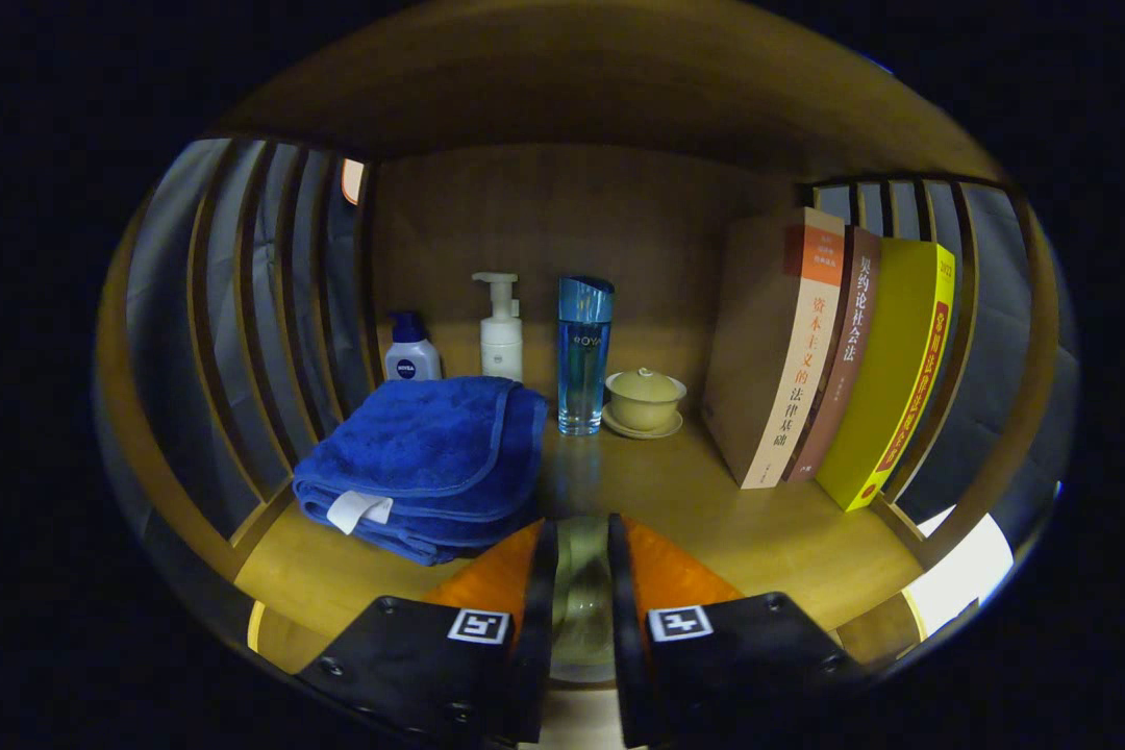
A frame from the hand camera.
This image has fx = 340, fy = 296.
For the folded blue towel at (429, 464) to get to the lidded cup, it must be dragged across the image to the right.
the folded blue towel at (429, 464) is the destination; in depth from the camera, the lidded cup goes closer
